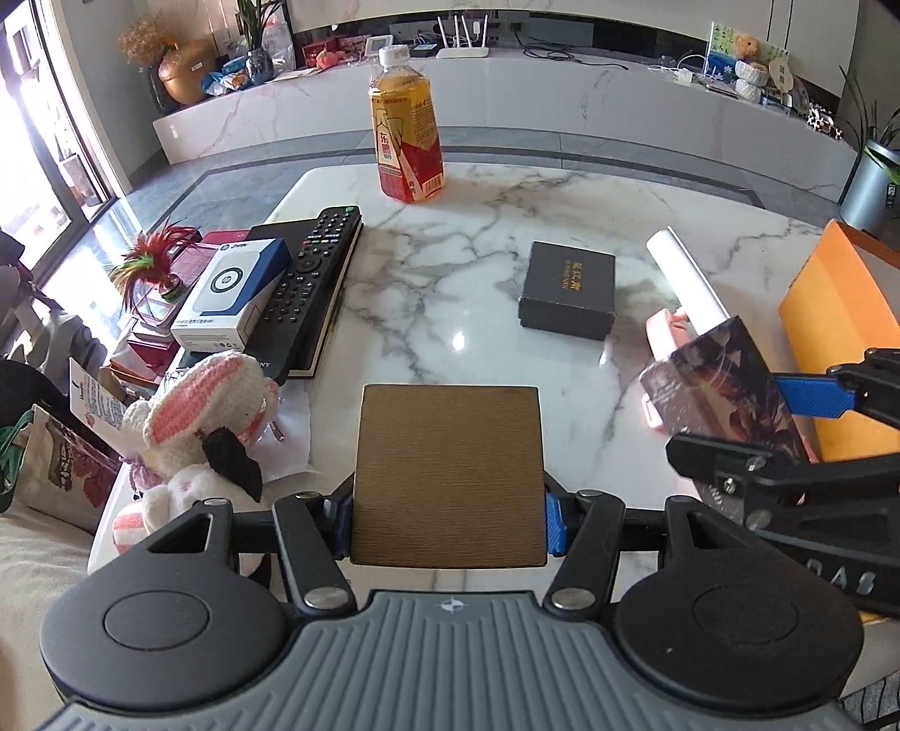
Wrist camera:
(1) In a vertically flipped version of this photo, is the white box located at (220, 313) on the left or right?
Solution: Left
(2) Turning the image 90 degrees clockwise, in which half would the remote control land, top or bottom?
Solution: Top
